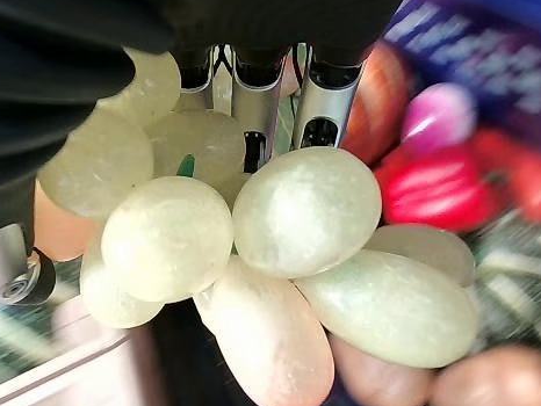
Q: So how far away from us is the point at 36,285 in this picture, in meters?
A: The depth is 0.080 m.
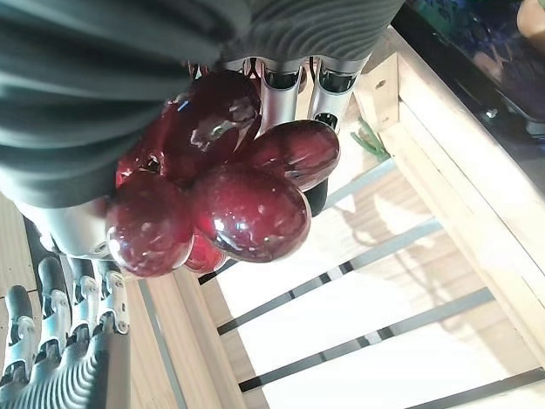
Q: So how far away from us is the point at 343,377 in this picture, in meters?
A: The depth is 0.324 m.
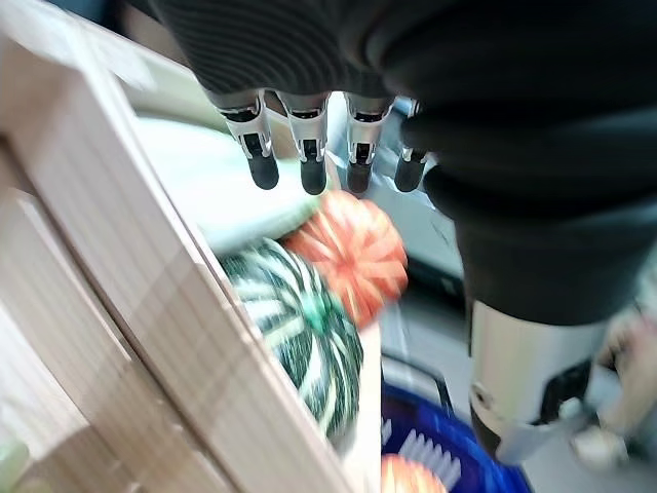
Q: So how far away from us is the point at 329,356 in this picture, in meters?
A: The depth is 0.286 m.
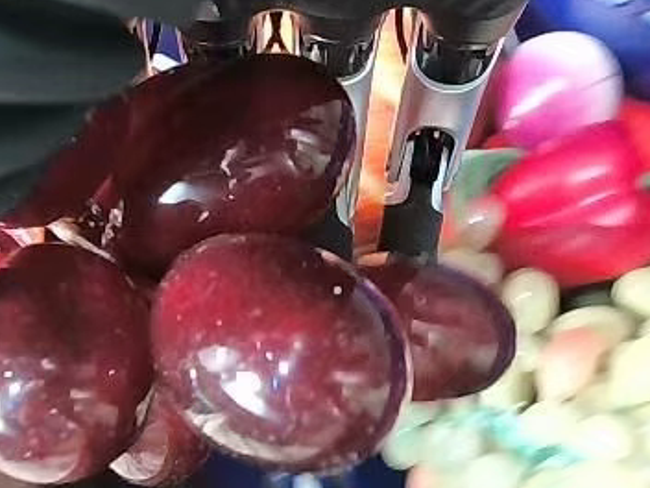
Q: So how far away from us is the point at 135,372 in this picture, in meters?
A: The depth is 0.083 m.
